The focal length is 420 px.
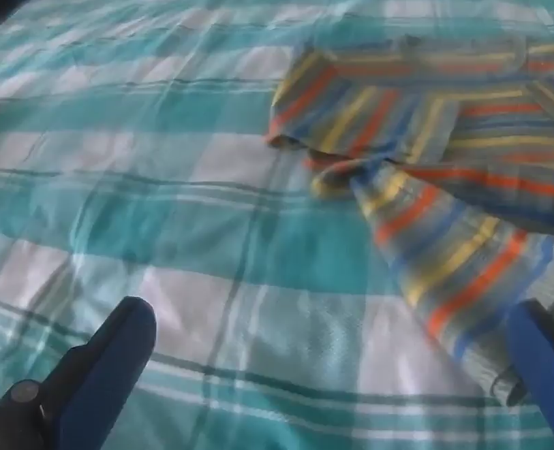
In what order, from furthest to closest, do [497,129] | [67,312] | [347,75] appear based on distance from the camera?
1. [347,75]
2. [497,129]
3. [67,312]

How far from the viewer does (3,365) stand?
0.275 m

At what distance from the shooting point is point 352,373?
0.246m

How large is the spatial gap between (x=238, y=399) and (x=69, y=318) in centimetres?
15.7

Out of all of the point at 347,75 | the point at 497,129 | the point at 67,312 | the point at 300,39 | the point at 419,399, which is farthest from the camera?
the point at 300,39

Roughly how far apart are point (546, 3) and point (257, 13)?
0.500 m

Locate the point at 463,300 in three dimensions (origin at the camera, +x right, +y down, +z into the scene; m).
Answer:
(0.114, 0.049, 0.241)

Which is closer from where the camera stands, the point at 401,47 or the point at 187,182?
the point at 187,182

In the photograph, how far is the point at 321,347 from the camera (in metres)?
0.263

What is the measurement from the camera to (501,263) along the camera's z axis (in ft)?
0.811

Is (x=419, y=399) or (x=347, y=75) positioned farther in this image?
(x=347, y=75)

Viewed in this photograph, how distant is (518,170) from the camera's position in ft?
1.028

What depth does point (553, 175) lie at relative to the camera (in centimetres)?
30.5

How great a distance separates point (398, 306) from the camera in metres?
0.270

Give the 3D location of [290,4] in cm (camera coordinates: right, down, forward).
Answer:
(1.6, -36.9, 63.9)

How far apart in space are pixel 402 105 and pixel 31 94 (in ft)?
1.910

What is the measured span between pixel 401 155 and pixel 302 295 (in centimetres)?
16.2

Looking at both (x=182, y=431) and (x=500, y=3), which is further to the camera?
(x=500, y=3)

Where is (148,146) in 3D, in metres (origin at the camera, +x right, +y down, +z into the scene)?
(-0.141, -0.082, 0.436)

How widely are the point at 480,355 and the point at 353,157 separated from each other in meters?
0.216

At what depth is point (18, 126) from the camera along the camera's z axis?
1.752 feet

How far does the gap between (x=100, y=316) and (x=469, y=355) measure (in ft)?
0.860

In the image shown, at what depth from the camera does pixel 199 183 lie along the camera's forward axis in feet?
1.267
